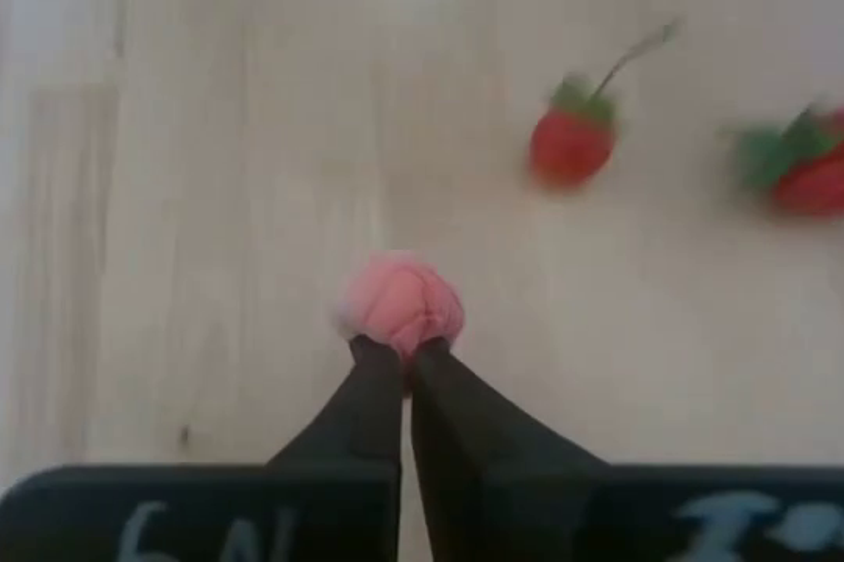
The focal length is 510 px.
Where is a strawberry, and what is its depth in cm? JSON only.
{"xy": [802, 161], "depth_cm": 15.0}
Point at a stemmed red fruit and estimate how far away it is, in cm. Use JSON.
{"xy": [572, 141], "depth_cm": 15.6}
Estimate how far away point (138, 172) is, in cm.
17.7
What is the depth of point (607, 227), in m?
0.16
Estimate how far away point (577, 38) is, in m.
0.18
